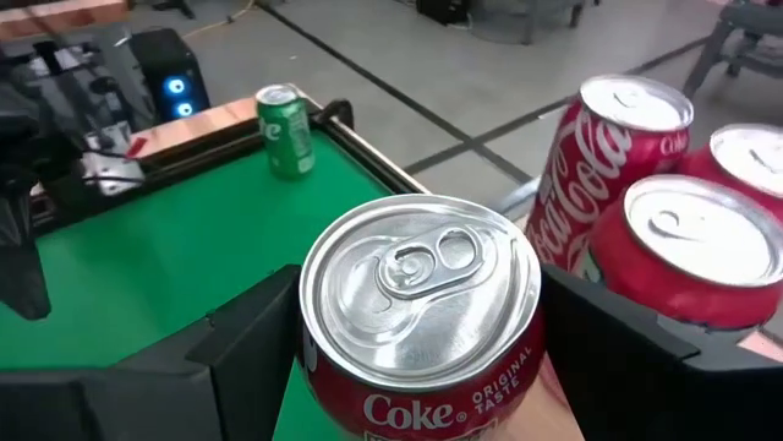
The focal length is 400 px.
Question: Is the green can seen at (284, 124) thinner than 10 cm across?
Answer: yes

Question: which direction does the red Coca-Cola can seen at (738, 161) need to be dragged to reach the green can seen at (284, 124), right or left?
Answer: left

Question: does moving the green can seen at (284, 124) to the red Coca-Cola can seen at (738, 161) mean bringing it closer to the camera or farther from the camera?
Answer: closer

